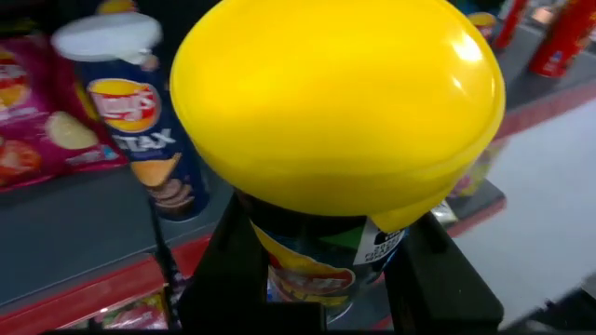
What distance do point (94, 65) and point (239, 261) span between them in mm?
192

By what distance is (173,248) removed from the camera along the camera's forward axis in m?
0.307

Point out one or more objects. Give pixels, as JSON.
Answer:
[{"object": "held can", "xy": [336, 111]}]

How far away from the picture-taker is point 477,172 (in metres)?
0.829

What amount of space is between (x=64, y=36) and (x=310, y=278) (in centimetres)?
22.1

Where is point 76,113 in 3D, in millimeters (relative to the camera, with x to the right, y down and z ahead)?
(-291, -76, 385)

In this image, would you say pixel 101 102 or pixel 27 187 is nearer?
pixel 101 102

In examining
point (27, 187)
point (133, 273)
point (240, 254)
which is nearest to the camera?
point (240, 254)

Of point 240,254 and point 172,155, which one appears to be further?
point 172,155

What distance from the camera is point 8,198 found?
36.4 cm

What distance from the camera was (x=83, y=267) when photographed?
0.979ft

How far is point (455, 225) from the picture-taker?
83.8 cm

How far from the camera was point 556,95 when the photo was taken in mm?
508

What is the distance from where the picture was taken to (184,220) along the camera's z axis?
0.326 metres

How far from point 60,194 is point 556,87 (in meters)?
0.784

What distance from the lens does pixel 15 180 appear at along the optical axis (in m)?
0.358

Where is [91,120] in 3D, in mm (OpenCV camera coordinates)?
(-276, -67, 392)

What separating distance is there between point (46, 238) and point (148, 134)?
20.8 cm
